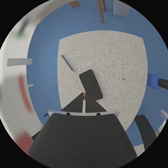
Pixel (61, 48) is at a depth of 10.6 in.
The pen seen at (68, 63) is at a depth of 10.3 in.
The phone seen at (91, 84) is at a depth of 9.7 in.
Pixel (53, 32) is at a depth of 45.0 in.
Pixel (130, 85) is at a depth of 7.6 in.
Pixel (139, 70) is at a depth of 6.5 in.
